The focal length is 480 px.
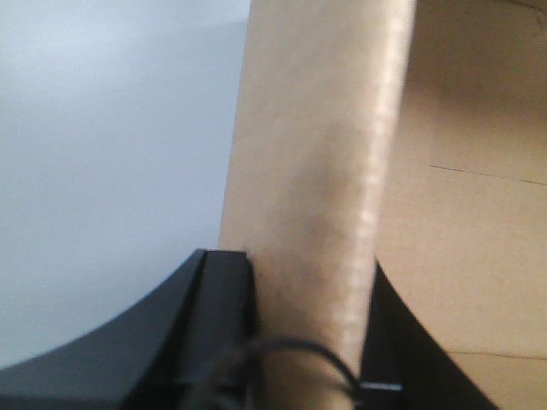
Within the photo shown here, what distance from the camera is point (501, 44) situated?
0.341 m

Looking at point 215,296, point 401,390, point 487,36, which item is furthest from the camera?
point 487,36

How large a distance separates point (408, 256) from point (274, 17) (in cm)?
24.2

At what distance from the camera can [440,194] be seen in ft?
1.113

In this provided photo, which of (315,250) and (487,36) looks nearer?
(315,250)

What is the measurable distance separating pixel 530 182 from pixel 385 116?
331 mm

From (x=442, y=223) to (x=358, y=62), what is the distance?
28.7 centimetres

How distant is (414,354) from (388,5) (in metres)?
0.054

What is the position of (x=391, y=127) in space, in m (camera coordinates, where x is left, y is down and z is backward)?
(-0.018, -0.012, -0.072)

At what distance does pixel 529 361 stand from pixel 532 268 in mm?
67

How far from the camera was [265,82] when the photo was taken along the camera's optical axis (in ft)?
0.429

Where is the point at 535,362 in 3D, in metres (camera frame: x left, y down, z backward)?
(-0.190, 0.114, -0.361)

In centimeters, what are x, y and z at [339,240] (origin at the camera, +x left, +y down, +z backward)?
(-1.0, 0.5, -7.5)

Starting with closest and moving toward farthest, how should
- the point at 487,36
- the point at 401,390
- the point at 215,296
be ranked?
the point at 401,390
the point at 215,296
the point at 487,36

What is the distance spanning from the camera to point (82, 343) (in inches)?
2.90

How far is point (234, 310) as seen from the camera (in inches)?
3.52

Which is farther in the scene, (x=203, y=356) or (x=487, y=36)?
(x=487, y=36)

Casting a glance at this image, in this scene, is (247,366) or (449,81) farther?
(449,81)

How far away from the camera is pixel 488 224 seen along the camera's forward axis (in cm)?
34.6

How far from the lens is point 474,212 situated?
0.343 m

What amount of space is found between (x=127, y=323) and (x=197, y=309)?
0.014 metres

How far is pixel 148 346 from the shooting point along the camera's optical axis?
7.2 centimetres

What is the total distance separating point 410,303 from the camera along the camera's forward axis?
336 millimetres
